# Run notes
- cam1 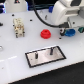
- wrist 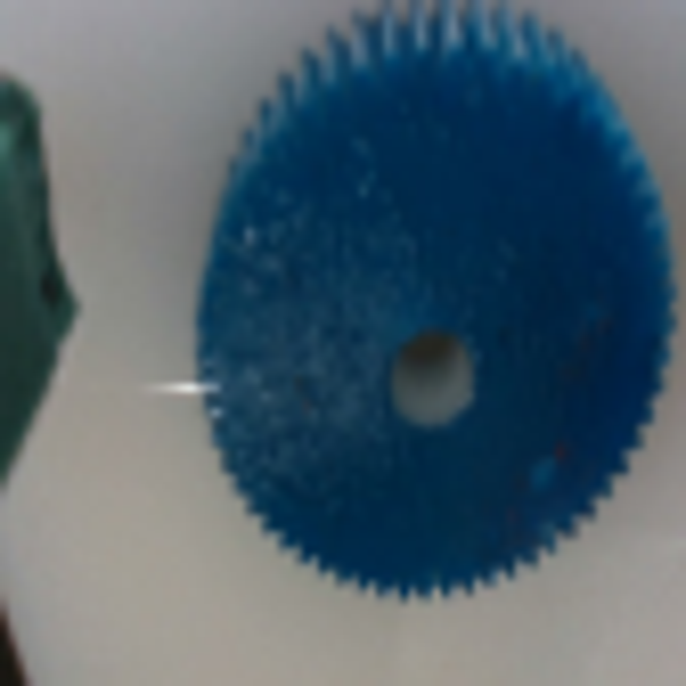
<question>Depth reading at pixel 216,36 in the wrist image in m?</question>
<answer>The distance between the lens and pixel 216,36 in the wrist image is 0.250 m.</answer>
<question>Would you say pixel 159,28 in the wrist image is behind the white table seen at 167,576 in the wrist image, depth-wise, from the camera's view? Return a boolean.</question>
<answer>False</answer>
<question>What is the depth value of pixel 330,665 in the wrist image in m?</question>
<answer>From where the picture was taken, pixel 330,665 in the wrist image is about 0.357 m away.</answer>
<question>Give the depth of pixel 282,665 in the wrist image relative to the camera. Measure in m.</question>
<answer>Along the camera's viewing axis, pixel 282,665 in the wrist image is 0.362 m out.</answer>
